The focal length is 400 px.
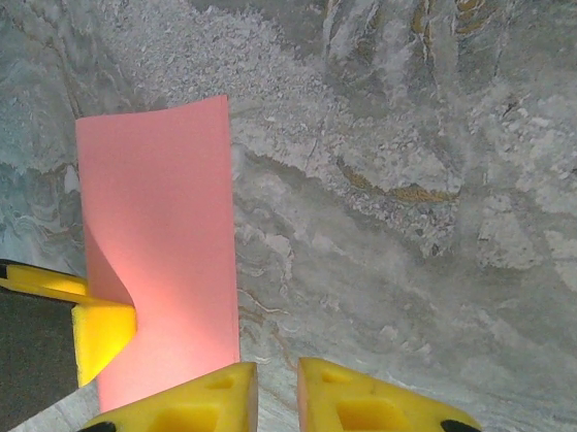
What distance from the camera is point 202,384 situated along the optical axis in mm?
77

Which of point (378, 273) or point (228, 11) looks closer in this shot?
point (378, 273)

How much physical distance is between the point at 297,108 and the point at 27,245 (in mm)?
257

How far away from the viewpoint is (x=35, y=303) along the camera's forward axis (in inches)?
6.06

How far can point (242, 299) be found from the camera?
0.545 feet

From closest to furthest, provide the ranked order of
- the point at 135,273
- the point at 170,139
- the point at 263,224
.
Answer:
the point at 263,224, the point at 170,139, the point at 135,273

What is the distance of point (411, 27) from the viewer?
0.120m

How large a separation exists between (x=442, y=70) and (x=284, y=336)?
0.106 metres

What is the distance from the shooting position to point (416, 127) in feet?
0.396

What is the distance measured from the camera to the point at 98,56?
8.68 inches

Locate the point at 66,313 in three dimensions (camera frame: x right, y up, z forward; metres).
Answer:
(-0.091, -0.040, 0.160)

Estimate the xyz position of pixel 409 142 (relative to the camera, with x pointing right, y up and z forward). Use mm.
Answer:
(36, 22, 122)

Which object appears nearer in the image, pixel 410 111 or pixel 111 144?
pixel 410 111

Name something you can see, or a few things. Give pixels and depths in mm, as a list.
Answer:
- paper (165, 207): 192 mm

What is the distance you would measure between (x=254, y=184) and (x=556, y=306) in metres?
0.105

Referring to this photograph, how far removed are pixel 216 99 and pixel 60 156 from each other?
14.5cm

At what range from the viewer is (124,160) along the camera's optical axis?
21.1 centimetres

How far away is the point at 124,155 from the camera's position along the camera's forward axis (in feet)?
0.690
